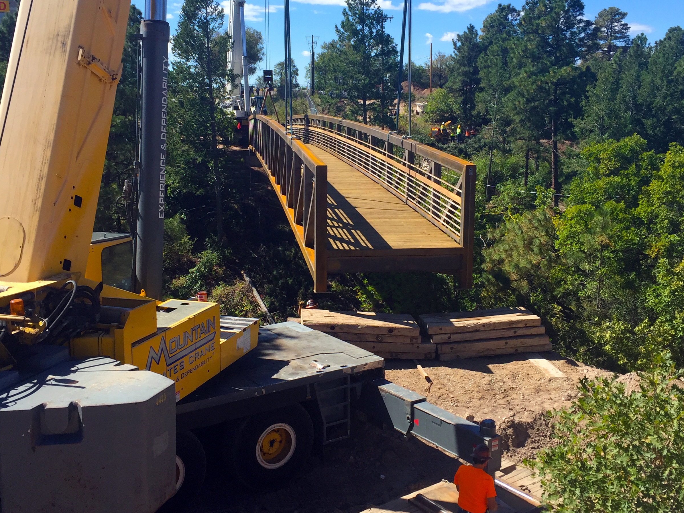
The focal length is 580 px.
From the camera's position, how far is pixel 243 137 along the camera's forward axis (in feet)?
118

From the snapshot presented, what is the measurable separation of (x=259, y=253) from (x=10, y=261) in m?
25.0

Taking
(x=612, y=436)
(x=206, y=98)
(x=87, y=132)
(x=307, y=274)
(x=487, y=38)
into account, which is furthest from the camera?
(x=487, y=38)

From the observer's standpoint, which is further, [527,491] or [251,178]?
[251,178]

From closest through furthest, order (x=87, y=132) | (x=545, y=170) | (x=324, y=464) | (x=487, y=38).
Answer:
(x=87, y=132) → (x=324, y=464) → (x=545, y=170) → (x=487, y=38)

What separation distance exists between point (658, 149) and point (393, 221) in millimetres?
38812

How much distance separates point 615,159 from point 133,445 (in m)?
37.8

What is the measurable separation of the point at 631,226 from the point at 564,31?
29.3 meters

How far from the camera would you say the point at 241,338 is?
7.47 m

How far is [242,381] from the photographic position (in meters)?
6.86

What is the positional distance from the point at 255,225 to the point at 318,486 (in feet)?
84.7

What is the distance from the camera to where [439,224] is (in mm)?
12857

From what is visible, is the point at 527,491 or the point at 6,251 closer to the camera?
the point at 6,251

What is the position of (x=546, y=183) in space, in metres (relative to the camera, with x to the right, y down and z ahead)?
(16.21, -5.82, 46.22)

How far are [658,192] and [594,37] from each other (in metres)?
44.6

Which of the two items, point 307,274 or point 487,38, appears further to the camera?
point 487,38

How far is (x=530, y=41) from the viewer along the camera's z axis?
1950 inches

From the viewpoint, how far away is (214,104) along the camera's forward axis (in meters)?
32.3

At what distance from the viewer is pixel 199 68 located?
3189cm

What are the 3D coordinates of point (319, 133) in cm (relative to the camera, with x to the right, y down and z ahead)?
(-107, -590, 2784)

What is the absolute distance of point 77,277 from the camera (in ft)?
17.7

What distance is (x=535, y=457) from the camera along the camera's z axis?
8.38 metres

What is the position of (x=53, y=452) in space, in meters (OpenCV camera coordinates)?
(-1.90, 1.29, 3.81)
